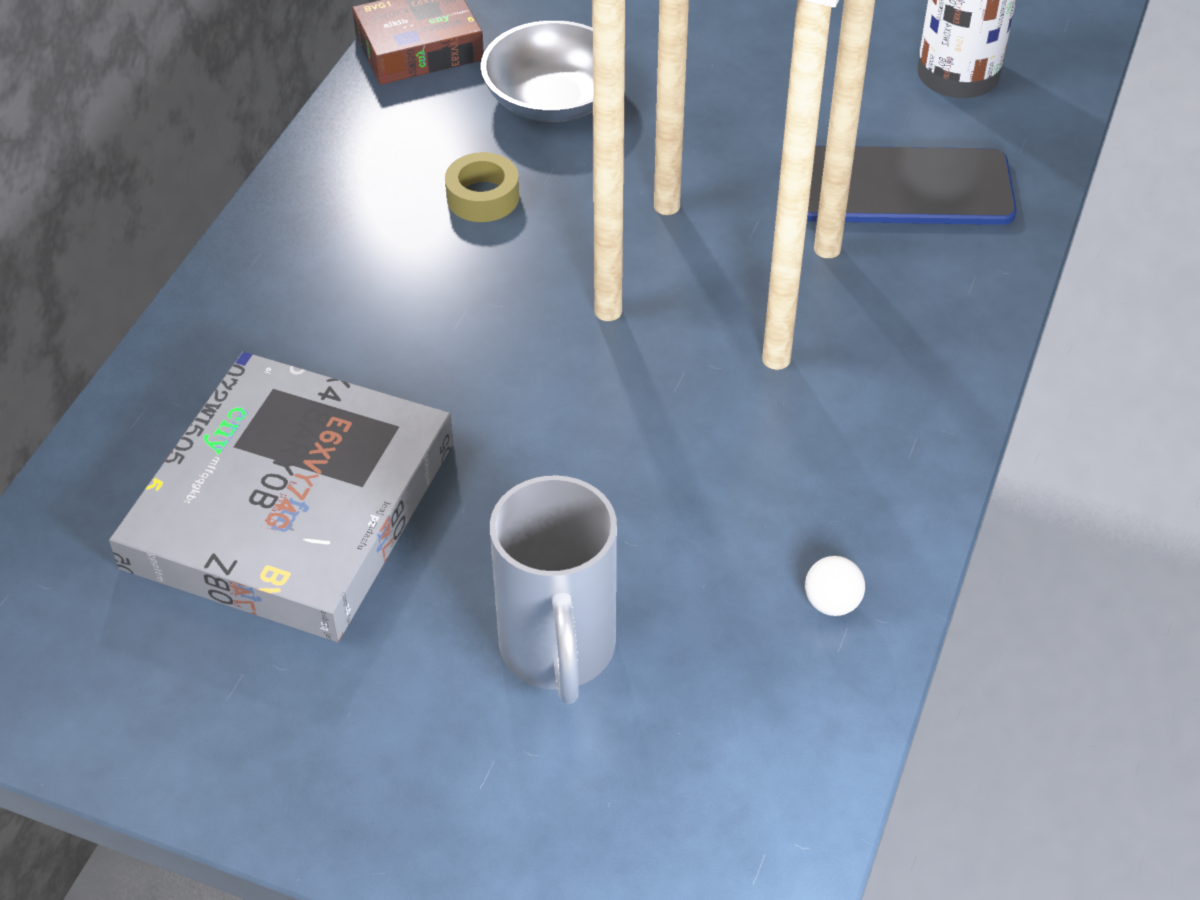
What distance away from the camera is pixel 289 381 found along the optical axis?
3.589 ft

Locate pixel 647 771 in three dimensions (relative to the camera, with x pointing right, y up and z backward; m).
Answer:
(0.025, -0.170, -0.952)

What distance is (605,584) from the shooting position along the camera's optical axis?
3.067 ft

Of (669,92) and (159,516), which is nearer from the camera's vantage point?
(159,516)

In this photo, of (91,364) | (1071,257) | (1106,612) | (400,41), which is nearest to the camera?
(400,41)

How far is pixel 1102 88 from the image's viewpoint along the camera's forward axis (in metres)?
1.321

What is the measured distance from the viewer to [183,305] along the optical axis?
117.7 cm

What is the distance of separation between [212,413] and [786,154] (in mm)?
373

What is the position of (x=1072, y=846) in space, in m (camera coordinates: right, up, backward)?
(0.471, -0.395, -1.792)

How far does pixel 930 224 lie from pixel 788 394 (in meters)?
0.189

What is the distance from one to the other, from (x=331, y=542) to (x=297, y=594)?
39 mm

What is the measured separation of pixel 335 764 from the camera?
95.5 centimetres

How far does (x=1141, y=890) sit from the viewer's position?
1.761 meters

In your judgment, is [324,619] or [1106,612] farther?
[1106,612]

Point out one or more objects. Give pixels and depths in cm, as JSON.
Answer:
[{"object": "ball", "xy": [835, 585], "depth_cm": 99.3}, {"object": "box", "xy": [285, 495], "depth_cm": 103.6}]

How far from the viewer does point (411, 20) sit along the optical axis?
1331mm

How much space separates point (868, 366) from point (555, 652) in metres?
0.312

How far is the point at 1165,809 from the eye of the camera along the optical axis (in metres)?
1.819
